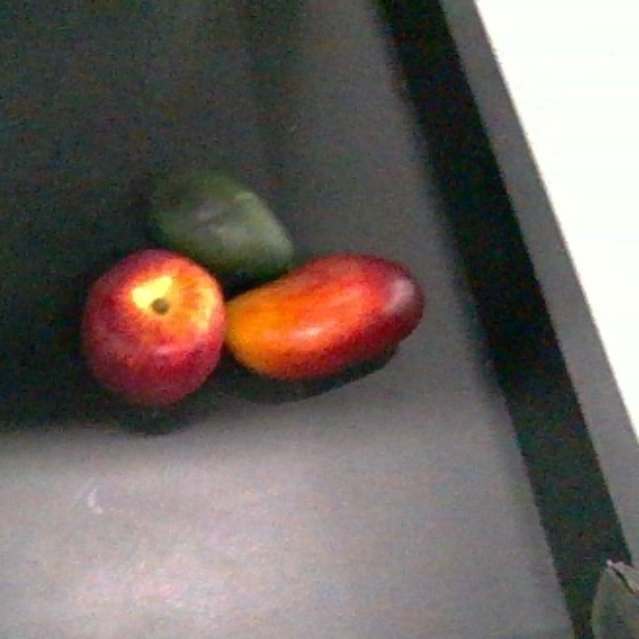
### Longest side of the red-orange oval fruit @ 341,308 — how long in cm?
11.1

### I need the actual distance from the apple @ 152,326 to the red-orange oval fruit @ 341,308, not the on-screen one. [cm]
10.7

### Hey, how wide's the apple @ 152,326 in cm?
7.5

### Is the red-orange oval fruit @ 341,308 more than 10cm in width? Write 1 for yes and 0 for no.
0

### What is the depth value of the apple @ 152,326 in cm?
39.5

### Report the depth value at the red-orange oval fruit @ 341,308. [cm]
42.7

